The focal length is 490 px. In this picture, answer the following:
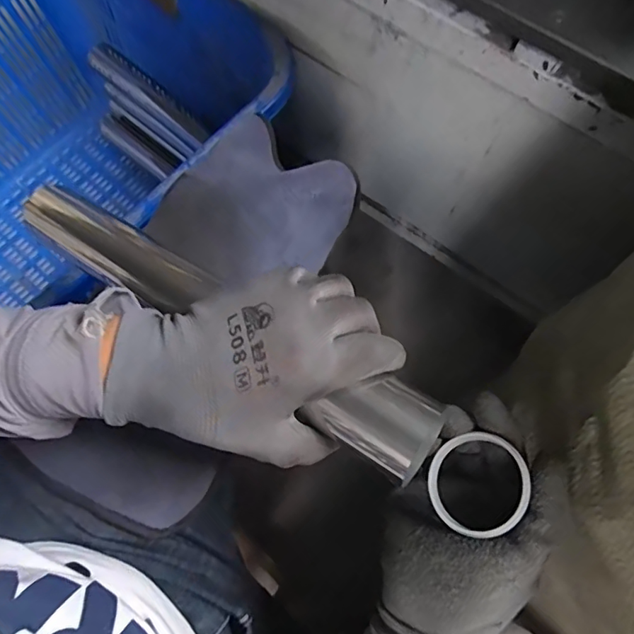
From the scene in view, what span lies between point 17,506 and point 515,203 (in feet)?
1.98

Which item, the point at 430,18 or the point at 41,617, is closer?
the point at 41,617

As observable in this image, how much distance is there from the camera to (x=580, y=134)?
492 mm

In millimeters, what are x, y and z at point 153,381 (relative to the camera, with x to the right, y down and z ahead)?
(-87, 34, 262)

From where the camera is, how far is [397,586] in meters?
0.31

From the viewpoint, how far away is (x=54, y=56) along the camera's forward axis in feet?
2.83

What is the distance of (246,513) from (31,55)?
864mm

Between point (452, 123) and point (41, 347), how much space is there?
0.51 m

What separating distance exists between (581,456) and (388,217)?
60.1 cm

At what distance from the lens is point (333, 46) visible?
58.6 cm

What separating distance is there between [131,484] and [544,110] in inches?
20.38

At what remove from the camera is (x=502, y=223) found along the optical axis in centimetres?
65.8

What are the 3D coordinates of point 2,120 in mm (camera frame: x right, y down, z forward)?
(-566, -354, 887)

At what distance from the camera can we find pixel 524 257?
0.67 metres

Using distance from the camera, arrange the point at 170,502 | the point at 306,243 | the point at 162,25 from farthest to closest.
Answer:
the point at 162,25
the point at 306,243
the point at 170,502

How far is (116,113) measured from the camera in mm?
1029

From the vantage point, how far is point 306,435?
11.33 inches

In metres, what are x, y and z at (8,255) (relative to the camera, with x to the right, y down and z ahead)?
(-0.584, -0.116, 0.934)

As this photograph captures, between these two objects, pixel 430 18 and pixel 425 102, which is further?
pixel 425 102

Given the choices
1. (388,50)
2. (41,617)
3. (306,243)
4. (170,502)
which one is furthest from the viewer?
(388,50)

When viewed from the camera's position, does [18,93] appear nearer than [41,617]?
No

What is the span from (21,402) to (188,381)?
0.324 ft

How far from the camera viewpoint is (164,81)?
2.950ft
